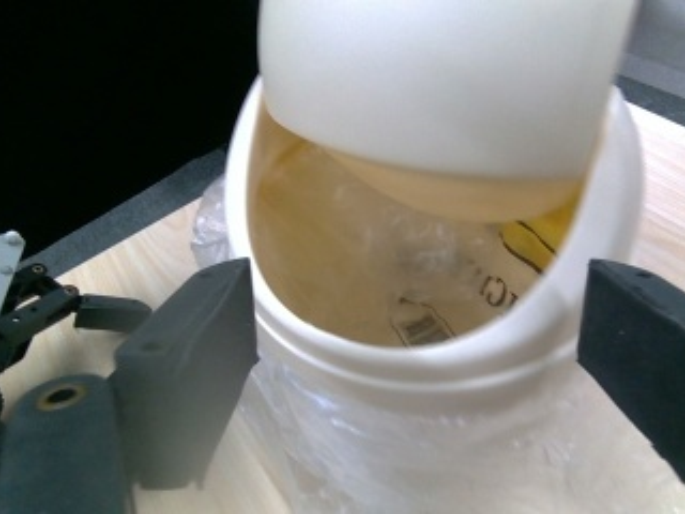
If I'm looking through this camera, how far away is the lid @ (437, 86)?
~99 millimeters
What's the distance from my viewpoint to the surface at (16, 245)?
~220 millimeters
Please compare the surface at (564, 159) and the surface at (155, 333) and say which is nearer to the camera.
The surface at (155, 333)
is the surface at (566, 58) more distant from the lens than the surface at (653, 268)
No
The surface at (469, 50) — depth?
~95 millimeters
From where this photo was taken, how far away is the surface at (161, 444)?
~69 millimeters
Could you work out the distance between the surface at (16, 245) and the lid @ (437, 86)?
~209 millimeters
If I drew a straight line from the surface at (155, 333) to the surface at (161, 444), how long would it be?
~16 millimeters
